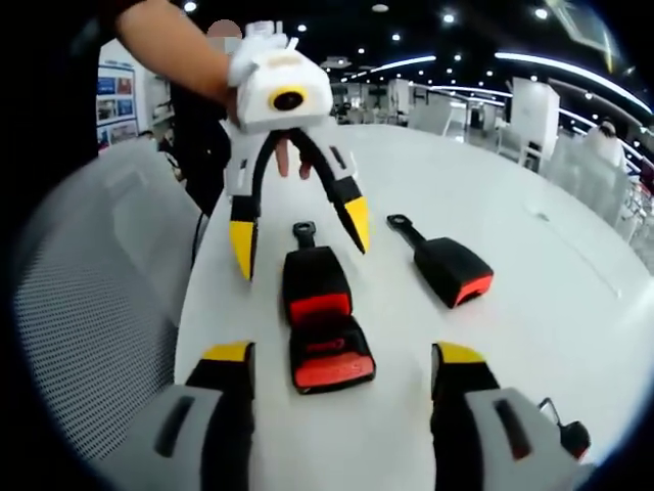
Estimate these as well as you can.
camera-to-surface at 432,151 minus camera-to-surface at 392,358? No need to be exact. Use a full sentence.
Measured from the camera, the surface at 432,151 sits behind the surface at 392,358 by 52 cm.
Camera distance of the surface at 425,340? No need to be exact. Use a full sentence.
In this image, the depth of the surface at 425,340 is roughly 14 cm.
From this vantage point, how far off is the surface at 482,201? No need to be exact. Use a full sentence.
Seen from the camera, the surface at 482,201 lies at a depth of 34 cm.
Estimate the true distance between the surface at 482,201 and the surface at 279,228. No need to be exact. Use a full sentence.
The surface at 482,201 and the surface at 279,228 are 37 cm apart.
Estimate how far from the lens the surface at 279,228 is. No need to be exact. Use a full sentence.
The z-distance from the camera to the surface at 279,228 is 28 cm.
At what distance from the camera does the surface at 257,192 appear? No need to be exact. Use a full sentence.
From the look of it, the surface at 257,192 is 17 cm from the camera.
